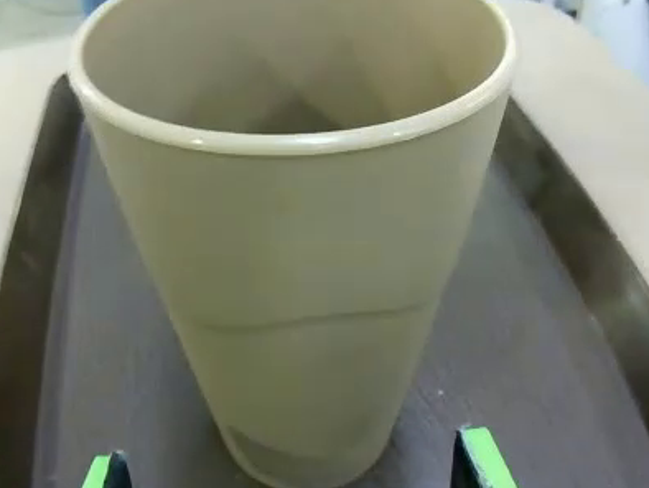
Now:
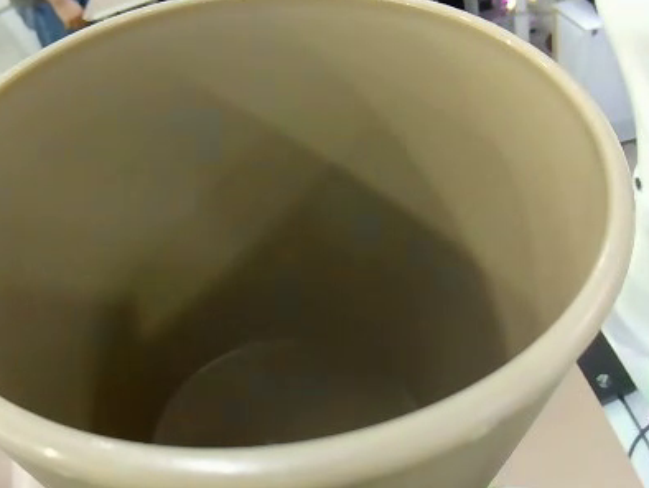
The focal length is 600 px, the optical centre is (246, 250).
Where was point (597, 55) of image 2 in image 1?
[625, 21]
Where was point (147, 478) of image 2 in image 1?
moved
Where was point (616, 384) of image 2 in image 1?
out of view
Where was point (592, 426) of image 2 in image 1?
out of view
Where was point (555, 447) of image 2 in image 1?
out of view
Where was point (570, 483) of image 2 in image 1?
out of view
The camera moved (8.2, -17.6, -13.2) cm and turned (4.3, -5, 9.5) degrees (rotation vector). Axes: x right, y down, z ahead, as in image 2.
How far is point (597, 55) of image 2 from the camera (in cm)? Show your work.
Same point in image 1: (625, 21)
Lens distortion: too large to triangulate
Depth ~ 163.8 cm
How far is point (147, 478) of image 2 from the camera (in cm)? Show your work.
Same point in image 1: it moved, so can't triangulate
Depth ~ 4.8 cm
